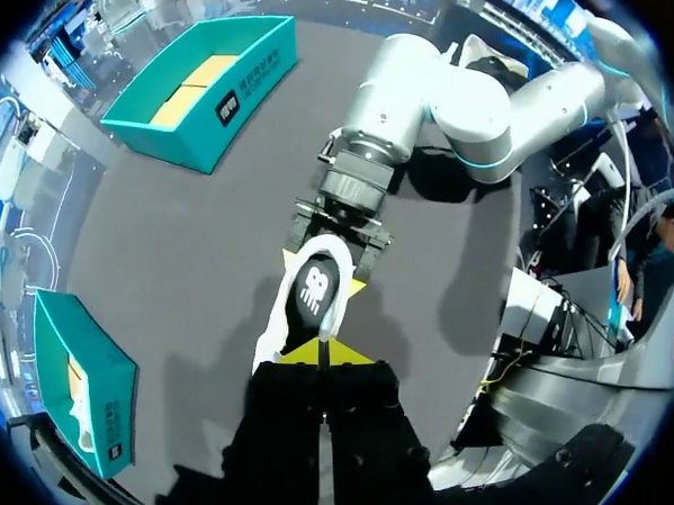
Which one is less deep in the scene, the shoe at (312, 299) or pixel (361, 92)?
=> pixel (361, 92)
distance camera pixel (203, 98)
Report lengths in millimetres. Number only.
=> 262
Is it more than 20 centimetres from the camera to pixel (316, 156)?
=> yes
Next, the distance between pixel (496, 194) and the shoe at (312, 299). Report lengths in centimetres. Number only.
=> 42.3
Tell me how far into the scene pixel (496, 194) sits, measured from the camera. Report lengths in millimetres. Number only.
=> 407
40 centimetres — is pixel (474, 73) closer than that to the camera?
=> yes
